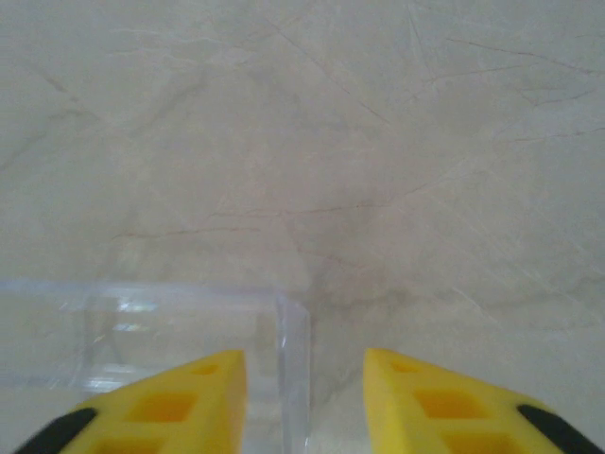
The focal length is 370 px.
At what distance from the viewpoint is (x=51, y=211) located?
0.553ft

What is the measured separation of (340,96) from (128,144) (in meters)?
0.095

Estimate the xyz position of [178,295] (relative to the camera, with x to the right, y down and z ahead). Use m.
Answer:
(-0.053, 0.030, 0.164)

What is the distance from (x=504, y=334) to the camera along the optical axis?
149 mm

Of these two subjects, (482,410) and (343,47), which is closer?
(482,410)

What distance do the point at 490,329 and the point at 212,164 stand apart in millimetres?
134

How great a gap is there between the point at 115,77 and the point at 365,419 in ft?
0.603

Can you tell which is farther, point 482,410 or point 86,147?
point 86,147

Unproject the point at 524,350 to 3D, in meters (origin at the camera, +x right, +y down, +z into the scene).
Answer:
(0.091, 0.049, 0.148)

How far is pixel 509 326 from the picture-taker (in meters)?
0.149

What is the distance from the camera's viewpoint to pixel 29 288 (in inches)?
6.75

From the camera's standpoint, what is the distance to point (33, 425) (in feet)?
0.572

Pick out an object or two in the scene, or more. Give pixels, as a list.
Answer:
- clear plastic box (293, 359)

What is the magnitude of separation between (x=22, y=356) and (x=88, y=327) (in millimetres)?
37

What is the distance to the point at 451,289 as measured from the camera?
0.494ft

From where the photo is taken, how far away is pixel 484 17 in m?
0.145

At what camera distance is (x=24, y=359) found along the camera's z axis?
0.173 metres
